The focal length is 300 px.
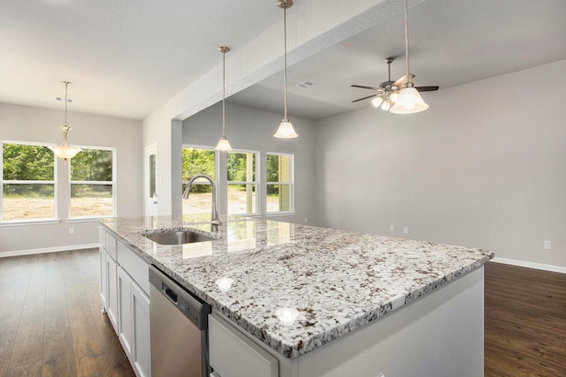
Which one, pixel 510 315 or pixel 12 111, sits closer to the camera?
pixel 510 315

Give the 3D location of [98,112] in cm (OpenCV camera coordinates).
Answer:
(-355, -147, 576)

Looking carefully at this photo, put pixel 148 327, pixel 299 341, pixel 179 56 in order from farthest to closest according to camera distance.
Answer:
pixel 179 56 > pixel 148 327 > pixel 299 341

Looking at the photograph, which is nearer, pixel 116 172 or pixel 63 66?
pixel 63 66

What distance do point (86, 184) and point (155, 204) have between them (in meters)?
1.50

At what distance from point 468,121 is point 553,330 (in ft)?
11.0

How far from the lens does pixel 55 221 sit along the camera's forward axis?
554cm

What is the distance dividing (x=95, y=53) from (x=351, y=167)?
16.4 ft

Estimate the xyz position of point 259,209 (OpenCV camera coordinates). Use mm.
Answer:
(-521, 450, 6510)

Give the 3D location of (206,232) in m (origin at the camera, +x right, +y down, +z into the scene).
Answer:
(-0.52, 0.30, 2.05)

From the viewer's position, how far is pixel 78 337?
2.42 metres

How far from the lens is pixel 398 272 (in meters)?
1.07

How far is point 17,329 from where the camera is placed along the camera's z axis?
2.53 m

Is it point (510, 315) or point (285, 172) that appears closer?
point (510, 315)

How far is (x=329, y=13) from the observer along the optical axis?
7.27 feet

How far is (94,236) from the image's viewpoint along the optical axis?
5899 mm

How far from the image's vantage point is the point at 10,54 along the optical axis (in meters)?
3.27

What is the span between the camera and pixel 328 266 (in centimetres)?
116

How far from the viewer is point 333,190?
7014 mm

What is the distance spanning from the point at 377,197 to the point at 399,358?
546 cm

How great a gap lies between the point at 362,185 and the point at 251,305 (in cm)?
590

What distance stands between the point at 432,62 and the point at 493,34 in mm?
765

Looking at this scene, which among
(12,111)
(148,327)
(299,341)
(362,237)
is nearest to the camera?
(299,341)
